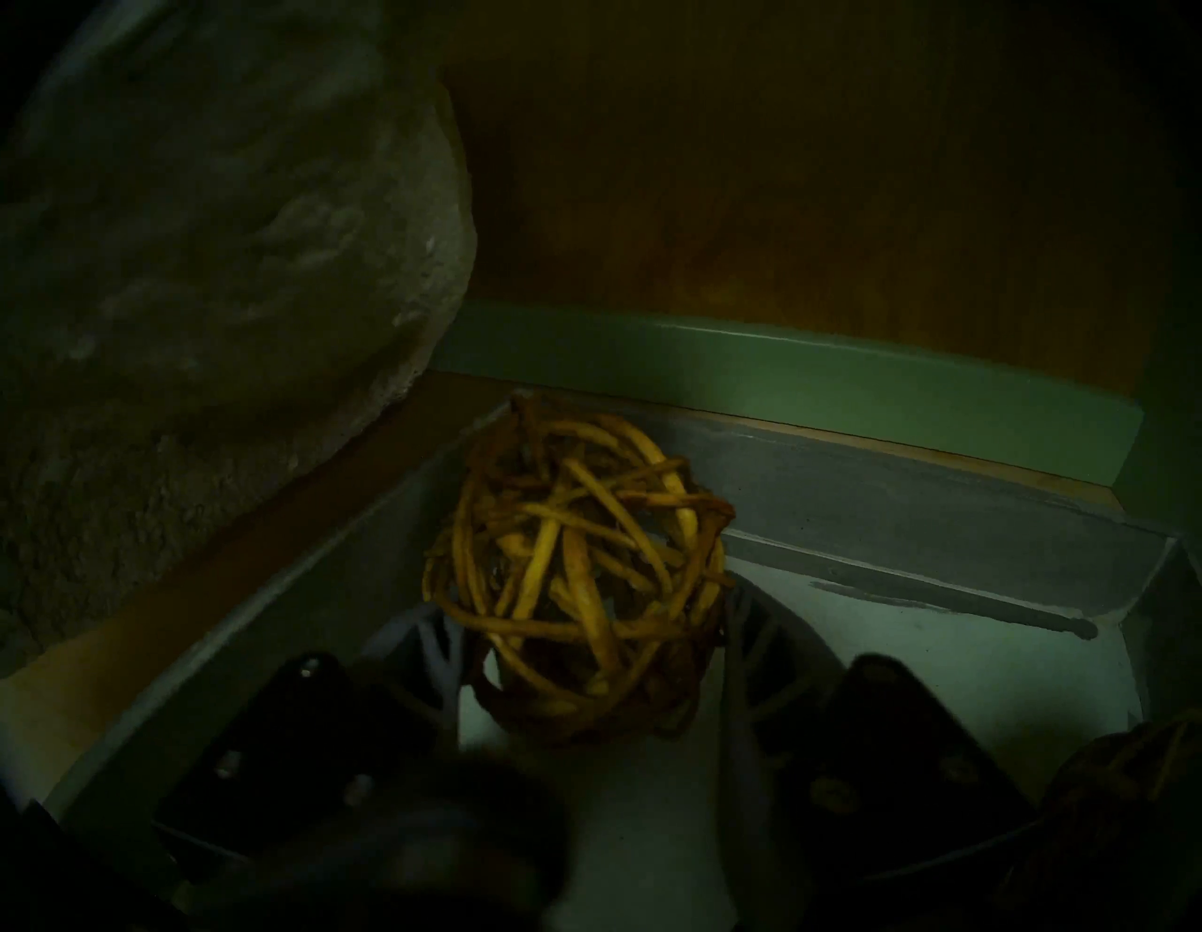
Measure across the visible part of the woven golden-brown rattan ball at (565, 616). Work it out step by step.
True size ≈ 7.4 cm
Endpoints: (527, 735), (630, 423)
Size in pixels = √((630 − 527)² + (735 − 423)²) = 329 px
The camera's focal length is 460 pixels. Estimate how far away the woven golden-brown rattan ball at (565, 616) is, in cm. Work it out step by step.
Distance from the camera = focal length × true size / size in pixels = 460 × 7.4 / 329 = 10.3 cm
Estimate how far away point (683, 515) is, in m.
0.106
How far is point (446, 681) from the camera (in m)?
0.087
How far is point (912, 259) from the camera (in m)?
0.213
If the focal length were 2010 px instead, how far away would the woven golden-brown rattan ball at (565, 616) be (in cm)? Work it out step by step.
Distance from the camera = focal length × true size / size in pixels = 2010 × 7.4 / 329 = 45.2 cm
